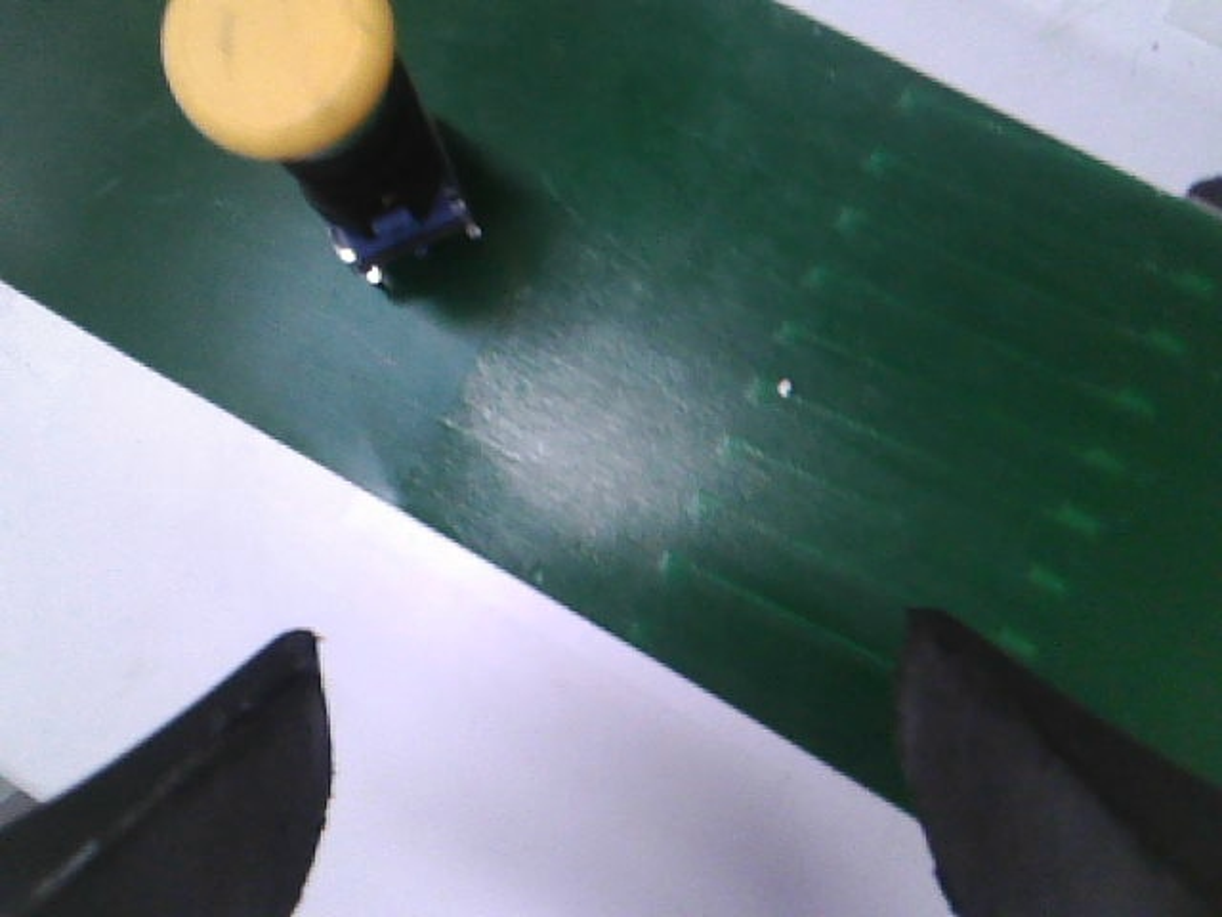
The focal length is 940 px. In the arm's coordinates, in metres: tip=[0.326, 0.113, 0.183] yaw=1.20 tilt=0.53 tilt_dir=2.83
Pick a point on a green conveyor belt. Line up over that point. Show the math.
Green conveyor belt: pixel (804, 352)
Spot straight below the gripper: (642, 652)
Error right in the picture ≈ 0.039 m
Error up in the picture ≈ 0.068 m
Picture right, in the arm's axes = (cos(yaw), sin(yaw)) = (cos(1.20), sin(1.20)) = (0.362, 0.932)
Picture up, in the arm's axes = (-sin(yaw), cos(yaw)) = (-0.932, 0.362)
Move = error right · picture right + error up · picture up = 0.039 · (0.362, 0.932) + 0.068 · (-0.932, 0.362) = (-0.049, 0.061) m
New position = tip + move = (0.326, 0.113) + (-0.049, 0.061) = (0.277, 0.174) m
Distance to move = √((-0.049)² + 0.061²) = 0.078 m
Already lined up (within 0.02 m)? 0.078 ≥ 0.02, so no
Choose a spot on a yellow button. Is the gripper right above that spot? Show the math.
Yellow button: pixel (277, 77)
Spot straight below the gripper: (642, 652)
Error right in the picture ≈ -0.054 m
Error up in the picture ≈ 0.094 m
Picture right, in the arm's axes = (cos(yaw), sin(yaw)) = (cos(1.20), sin(1.20)) = (0.362, 0.932)
Picture up, in the arm's axes = (-sin(yaw), cos(yaw)) = (-0.932, 0.362)
Move = error right · picture right + error up · picture up = -0.054 · (0.362, 0.932) + 0.094 · (-0.932, 0.362) = (-0.107, -0.016) m
New position = tip + move = (0.326, 0.113) + (-0.107, -0.016) = (0.219, 0.097) m
Distance to move = √((-0.107)² + (-0.016)²) = 0.108 m
Lined up (within 0.02 m)? 0.108 ≥ 0.02, so no
